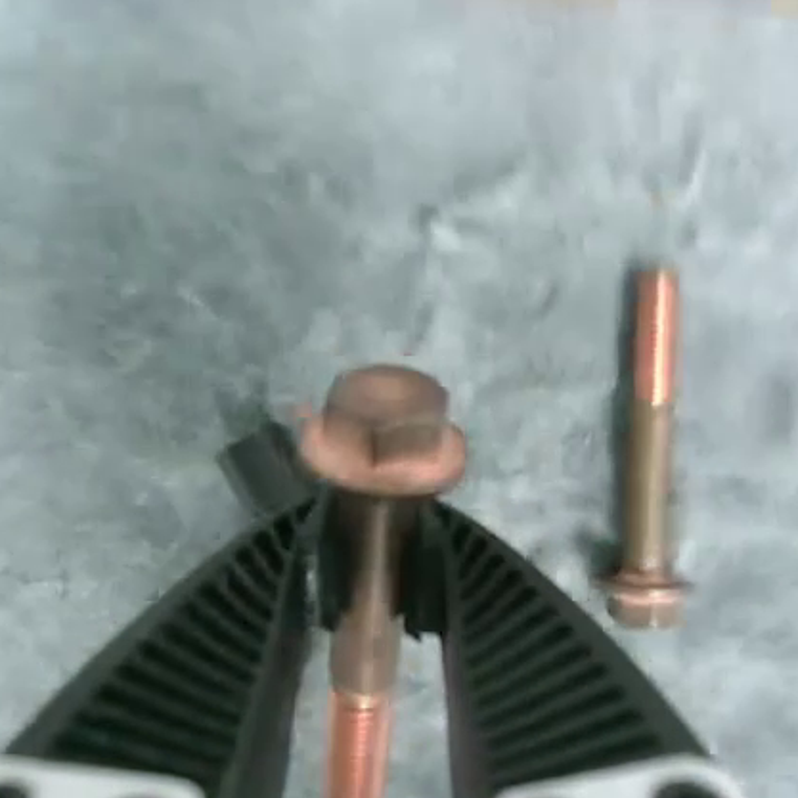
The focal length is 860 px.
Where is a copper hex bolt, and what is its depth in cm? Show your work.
Location: (647, 590)
Edges: (646, 270), (646, 626)
Size in the image = 626 - 270 = 356 px
Actual size ≈ 7.9 cm
Distance = focal length · actual size / size in the image = 860 · 7.9 / 356 = 19.1 cm
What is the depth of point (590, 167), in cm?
20.1
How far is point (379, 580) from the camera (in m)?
0.12
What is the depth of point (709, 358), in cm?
19.5
